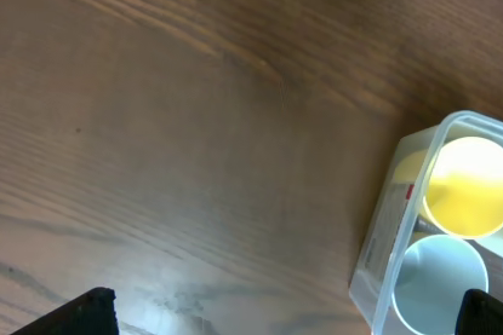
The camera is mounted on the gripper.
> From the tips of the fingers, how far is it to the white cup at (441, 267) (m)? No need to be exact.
0.26 meters.
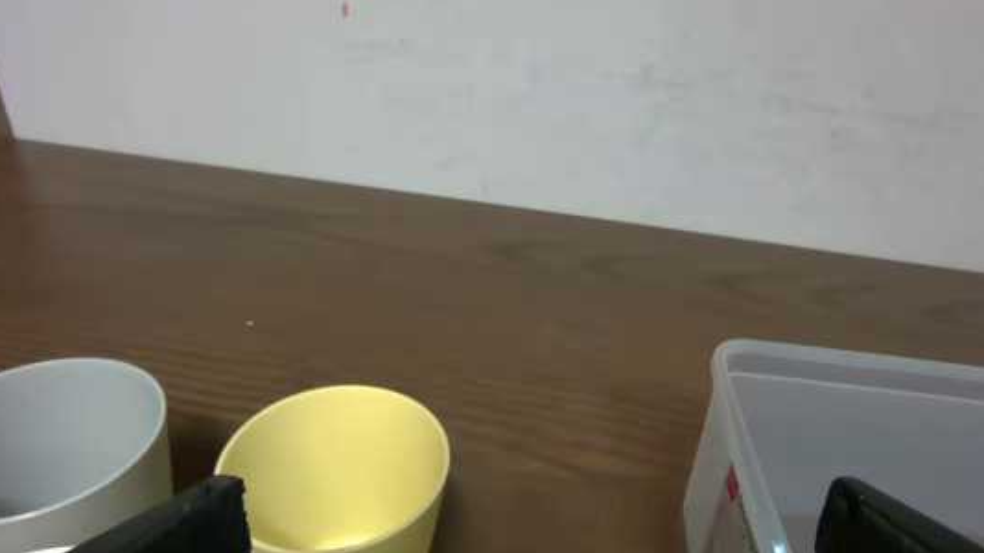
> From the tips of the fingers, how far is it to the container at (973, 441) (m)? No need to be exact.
0.30 meters.
